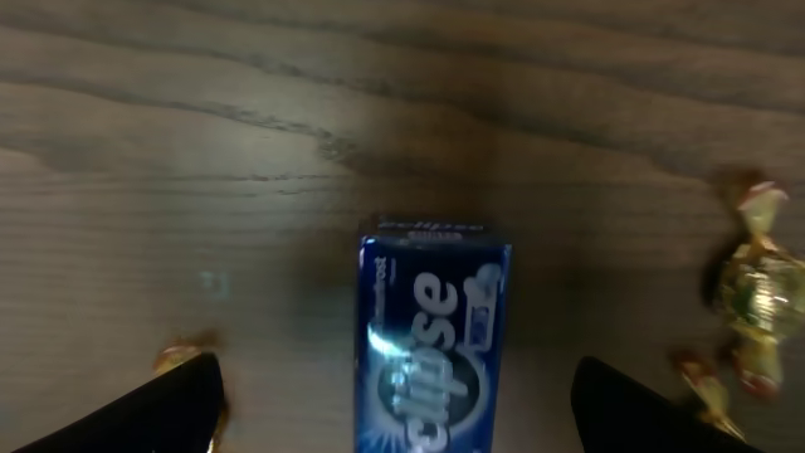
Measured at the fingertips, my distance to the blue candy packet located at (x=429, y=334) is 9 millimeters.
